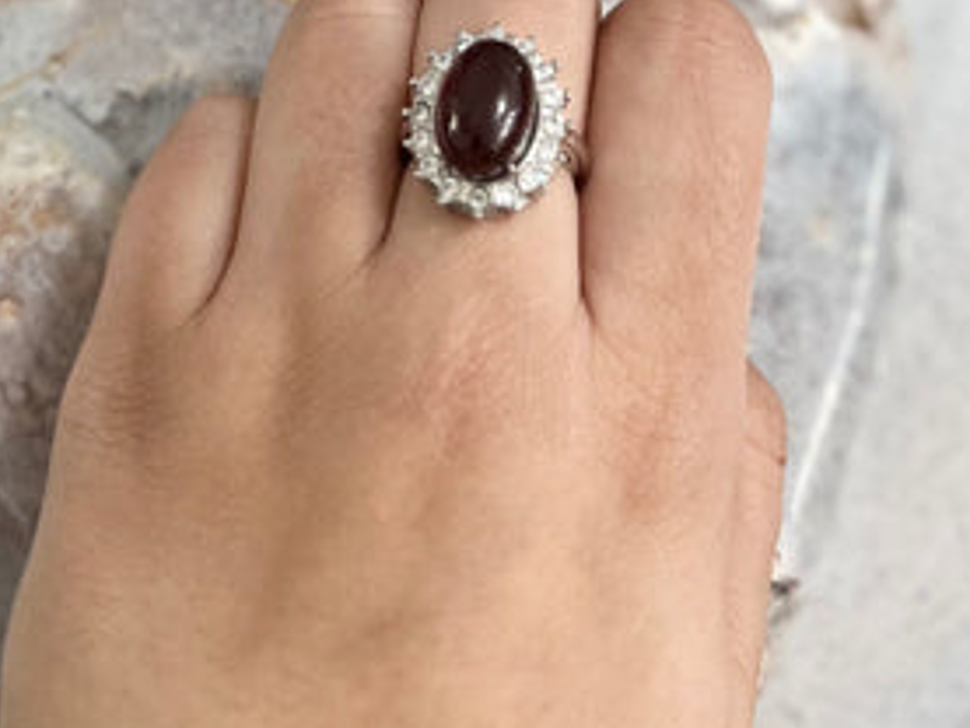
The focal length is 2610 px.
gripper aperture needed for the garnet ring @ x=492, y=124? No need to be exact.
0.02 m.

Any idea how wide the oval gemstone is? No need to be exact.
0.01 m.

